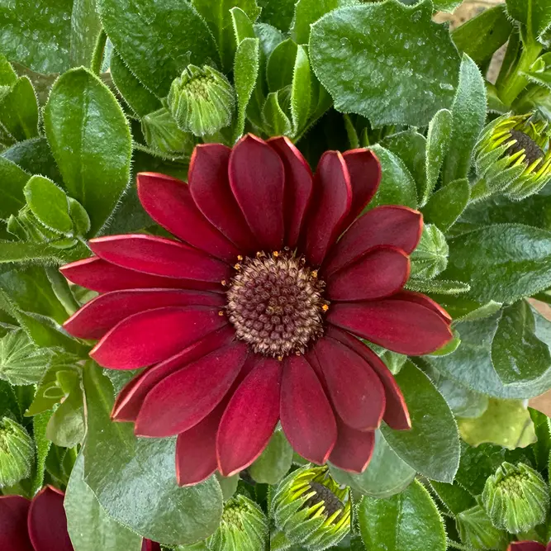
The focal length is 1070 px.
The depth of the green stem near 518,73 exceeds that of the red petal near 124,277 by 3.1 centimetres.
The flower disc florets has a depth from the camera of 18.7 centimetres.
The camera is separated from the green leaf near 141,475 by 17.2 centimetres.
